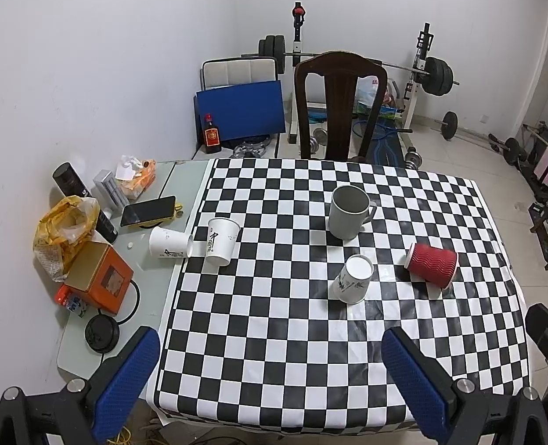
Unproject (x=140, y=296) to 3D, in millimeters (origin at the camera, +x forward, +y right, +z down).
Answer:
(485, -271, 145)

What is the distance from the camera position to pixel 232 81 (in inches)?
46.32

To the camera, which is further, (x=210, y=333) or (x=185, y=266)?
(x=185, y=266)

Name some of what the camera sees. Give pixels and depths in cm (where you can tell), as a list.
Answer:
- checkered tablecloth (311, 347): 41.5 cm
- grey mug (348, 211)
- phone (149, 211): 60.1 cm
- orange box (102, 279): 41.4 cm
- red ribbed paper cup (432, 263): 44.2 cm
- dark wooden chair (340, 110): 102.2 cm

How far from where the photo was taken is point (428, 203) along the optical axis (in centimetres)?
61.3

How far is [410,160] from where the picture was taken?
1.67 m

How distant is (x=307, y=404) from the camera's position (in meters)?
0.35

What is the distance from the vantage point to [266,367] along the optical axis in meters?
0.40

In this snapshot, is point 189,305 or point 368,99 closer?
point 189,305

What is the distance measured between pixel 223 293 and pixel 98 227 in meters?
0.33

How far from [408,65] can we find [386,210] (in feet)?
6.09

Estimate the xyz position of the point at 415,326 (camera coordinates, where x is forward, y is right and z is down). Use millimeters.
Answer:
(423, 264, 185)

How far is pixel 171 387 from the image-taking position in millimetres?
370

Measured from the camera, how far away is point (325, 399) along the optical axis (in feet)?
1.17

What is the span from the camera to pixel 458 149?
75.79 inches

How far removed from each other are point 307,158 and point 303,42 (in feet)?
3.96

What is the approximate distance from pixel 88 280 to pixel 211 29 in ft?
4.50

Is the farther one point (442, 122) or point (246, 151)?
point (442, 122)
